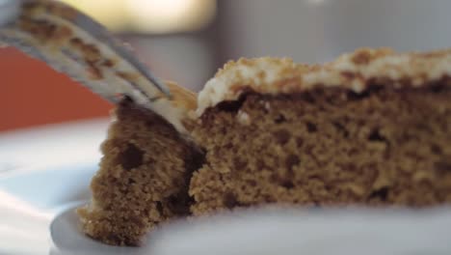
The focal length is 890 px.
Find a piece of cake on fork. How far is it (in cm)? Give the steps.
Position in the image: (142, 172)
Edge pixels: (109, 243), (180, 89)
Size in pixels = √((180 − 109)² + (243 − 89)²) = 170 px
Physical size ≈ 4.2 cm
Depth = focal length × physical size ÷ size in pixels = 890 × 4.2 ÷ 170 = 22.0 cm
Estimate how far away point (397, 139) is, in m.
0.186
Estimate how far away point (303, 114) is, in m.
0.197
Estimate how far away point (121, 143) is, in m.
0.222
